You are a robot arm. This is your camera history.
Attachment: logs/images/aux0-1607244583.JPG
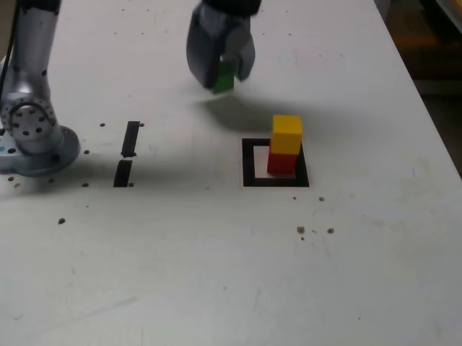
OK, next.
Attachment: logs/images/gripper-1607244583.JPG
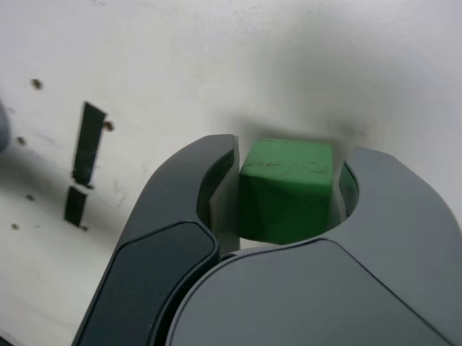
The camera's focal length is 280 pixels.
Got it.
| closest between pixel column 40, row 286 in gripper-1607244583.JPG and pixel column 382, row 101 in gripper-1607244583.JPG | Pixel column 382, row 101 in gripper-1607244583.JPG. |
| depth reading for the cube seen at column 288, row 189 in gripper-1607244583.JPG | 4.4 inches. |
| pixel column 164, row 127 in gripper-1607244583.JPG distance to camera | 8.3 inches. |
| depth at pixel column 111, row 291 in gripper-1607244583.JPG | 2.4 inches. |
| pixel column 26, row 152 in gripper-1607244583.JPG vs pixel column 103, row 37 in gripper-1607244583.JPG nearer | Pixel column 103, row 37 in gripper-1607244583.JPG. |
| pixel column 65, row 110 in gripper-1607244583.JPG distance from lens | 8.9 inches. |
